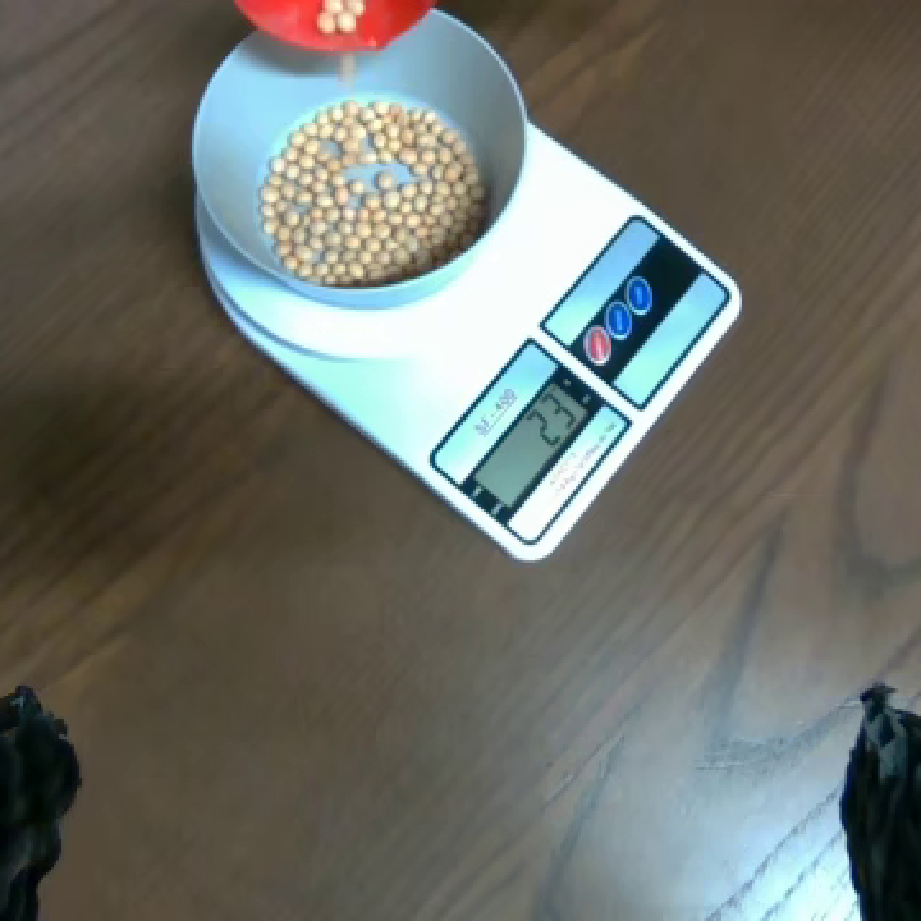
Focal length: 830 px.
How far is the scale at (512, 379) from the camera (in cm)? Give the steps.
Actual size ~ 15.2 cm
Edges: (344, 415), (562, 148)
Size in pixels = sqrt((562 - 344)**2 + (415 - 148)**2) = 345 px
Distance = focal length * actual size / size in pixels = 830 * 15.2 / 345 = 36.6 cm
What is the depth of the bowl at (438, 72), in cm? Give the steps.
Actual size ~ 12.0 cm
Edges: (197, 185), (525, 144)
Size in pixels = sqrt((525 - 197)**2 + (185 - 144)**2) = 331 px
Distance = focal length * actual size / size in pixels = 830 * 12.0 / 331 = 30.1 cm
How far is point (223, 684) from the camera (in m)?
0.336
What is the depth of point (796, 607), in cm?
34.4
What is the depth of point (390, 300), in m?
0.306
